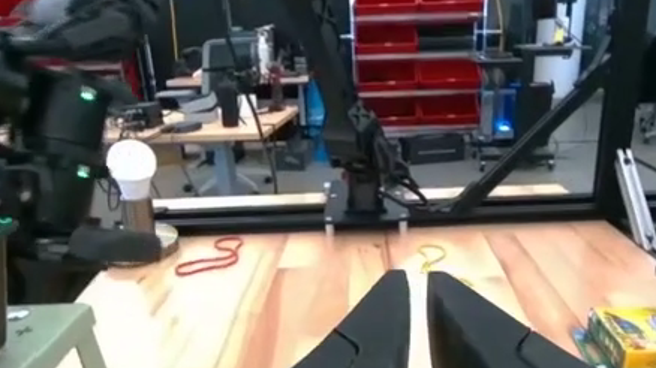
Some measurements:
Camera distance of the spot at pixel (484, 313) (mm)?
Roughly 78 mm.

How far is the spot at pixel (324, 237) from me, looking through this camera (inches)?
Roughly 27.7 in.

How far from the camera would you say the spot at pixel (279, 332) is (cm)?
Roughly 47.8 cm.

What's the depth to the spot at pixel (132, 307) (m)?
Roughly 0.550 m.

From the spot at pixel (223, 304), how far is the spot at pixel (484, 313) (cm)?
Roughly 49.6 cm.

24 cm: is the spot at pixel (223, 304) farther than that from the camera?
Yes.

